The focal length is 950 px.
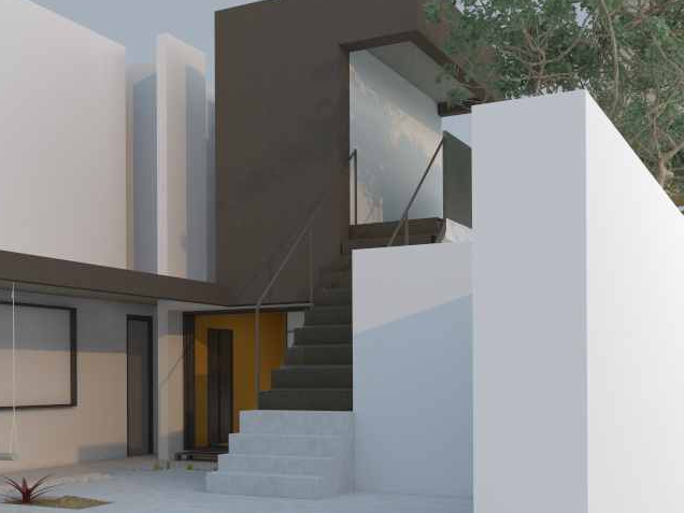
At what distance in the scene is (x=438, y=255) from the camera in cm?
860

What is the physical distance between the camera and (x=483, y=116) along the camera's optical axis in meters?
4.30

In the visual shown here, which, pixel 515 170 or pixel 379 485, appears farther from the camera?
pixel 379 485

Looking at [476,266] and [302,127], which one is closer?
[476,266]

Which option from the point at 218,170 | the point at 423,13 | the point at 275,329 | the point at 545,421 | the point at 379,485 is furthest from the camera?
the point at 275,329

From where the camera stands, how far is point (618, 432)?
462 centimetres

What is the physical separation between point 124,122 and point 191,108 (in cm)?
98

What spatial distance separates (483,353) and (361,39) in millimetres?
7988

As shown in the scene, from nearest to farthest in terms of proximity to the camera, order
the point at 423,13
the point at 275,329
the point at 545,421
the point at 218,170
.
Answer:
the point at 545,421 → the point at 423,13 → the point at 218,170 → the point at 275,329

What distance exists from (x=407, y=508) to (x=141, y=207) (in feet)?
26.3

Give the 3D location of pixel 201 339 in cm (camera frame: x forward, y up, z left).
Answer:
(1346, -118, 201)

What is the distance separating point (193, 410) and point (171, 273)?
1.93 metres

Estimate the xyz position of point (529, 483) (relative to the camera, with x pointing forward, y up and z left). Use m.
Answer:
(4.02, -0.97, -0.80)

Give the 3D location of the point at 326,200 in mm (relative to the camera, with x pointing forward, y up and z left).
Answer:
(11558, 659, 192)

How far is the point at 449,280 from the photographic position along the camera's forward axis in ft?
28.0

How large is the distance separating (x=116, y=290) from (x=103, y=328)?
2931 millimetres

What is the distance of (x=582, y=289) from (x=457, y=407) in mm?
4487

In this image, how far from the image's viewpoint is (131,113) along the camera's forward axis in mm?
14398

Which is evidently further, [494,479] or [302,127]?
[302,127]

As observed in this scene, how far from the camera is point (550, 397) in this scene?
13.2 ft

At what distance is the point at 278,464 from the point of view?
8432 millimetres

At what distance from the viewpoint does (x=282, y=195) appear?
1183cm

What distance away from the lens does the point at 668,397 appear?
6.33m
